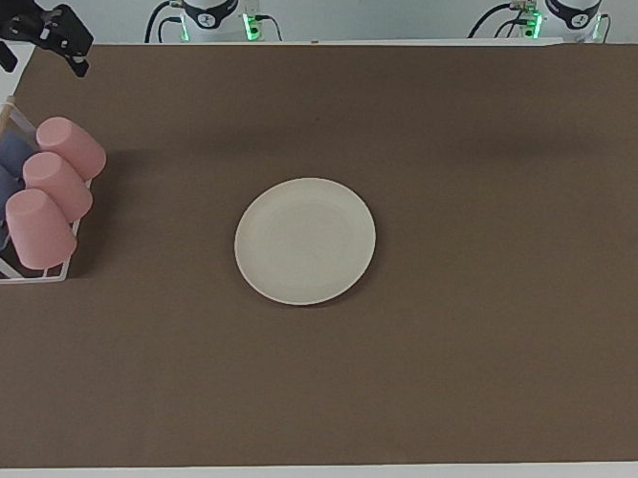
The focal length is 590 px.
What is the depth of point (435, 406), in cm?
82.8
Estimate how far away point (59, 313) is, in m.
0.898
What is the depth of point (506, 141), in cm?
110.3
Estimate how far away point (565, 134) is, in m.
1.115
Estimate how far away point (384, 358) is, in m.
0.865
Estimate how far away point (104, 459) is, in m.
0.780
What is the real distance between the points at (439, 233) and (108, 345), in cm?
53.4
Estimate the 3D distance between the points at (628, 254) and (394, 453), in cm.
48.7
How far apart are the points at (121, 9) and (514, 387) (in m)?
1.730
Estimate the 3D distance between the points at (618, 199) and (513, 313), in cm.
29.3
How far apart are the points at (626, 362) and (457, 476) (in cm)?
29.9
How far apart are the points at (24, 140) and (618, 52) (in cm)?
113.0
